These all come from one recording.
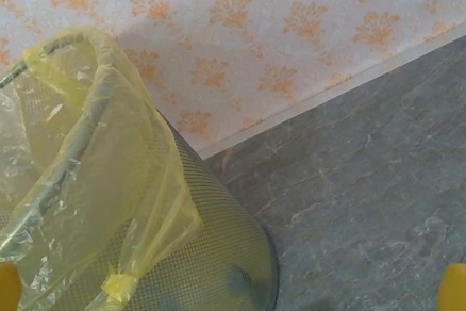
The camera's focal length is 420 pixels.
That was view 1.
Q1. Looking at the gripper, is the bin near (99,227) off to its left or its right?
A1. left

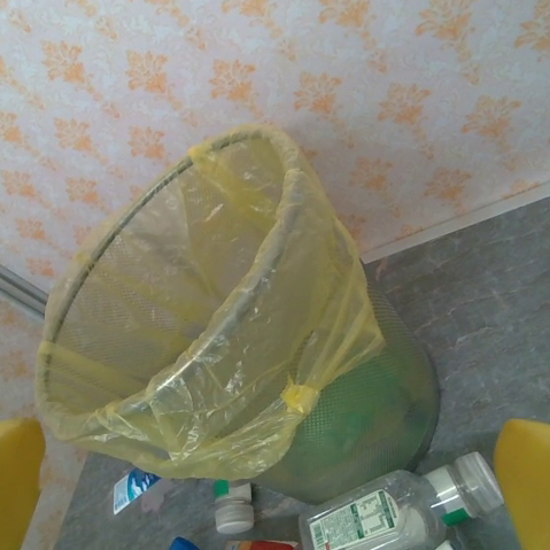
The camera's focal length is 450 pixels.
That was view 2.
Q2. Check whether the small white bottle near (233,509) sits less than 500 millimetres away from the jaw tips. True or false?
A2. true

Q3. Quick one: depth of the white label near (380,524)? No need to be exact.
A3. 342 millimetres

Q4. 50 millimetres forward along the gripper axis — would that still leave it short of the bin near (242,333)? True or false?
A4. true

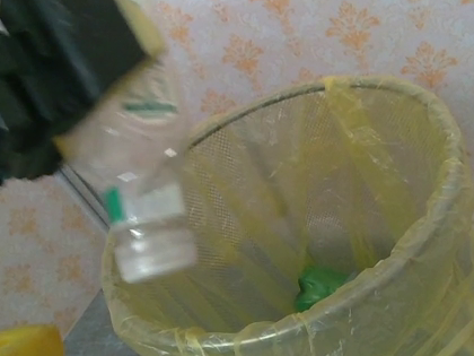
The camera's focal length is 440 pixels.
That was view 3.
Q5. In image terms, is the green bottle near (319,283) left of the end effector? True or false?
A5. false

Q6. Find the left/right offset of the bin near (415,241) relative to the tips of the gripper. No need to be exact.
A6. 65 millimetres right

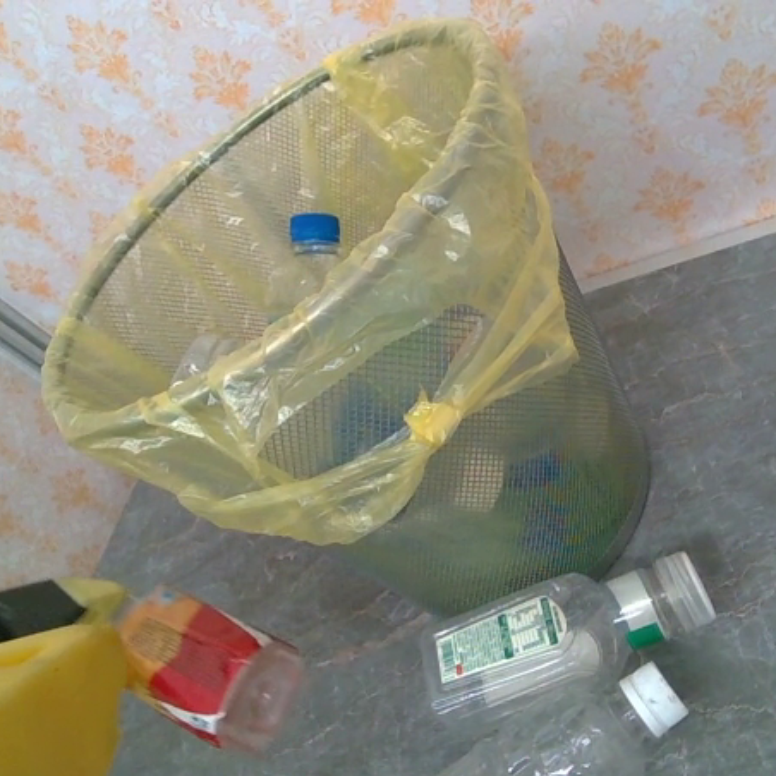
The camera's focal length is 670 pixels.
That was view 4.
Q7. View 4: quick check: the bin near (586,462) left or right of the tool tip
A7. right

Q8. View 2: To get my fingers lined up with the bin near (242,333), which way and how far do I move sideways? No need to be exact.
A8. 14 millimetres left

